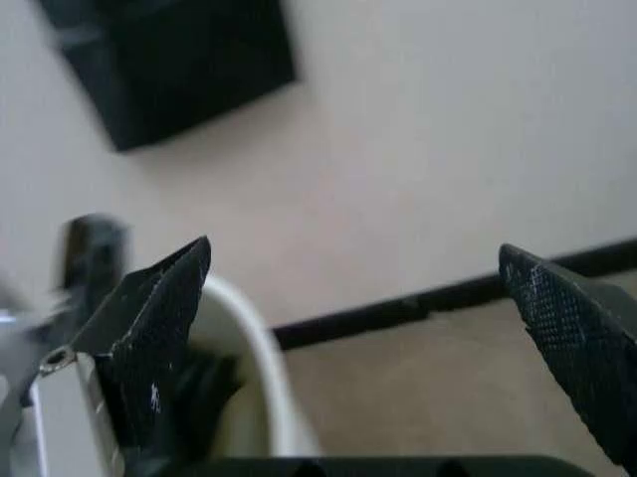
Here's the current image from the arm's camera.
Say the depth of the spot at 90,139. (in metres) Return JSON.
Answer: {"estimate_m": 0.515}
Which is the more faraway one, the spot at 84,89 or the spot at 528,359? Return JSON.
Answer: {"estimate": "spot at 528,359"}
Which of the spot at 67,54 or the spot at 40,293 is the shorter distance from the camera? Return JSON.
Answer: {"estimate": "spot at 67,54"}
Distance of the spot at 560,449 from the lens? (in metres) Return JSON.
Answer: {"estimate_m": 0.443}
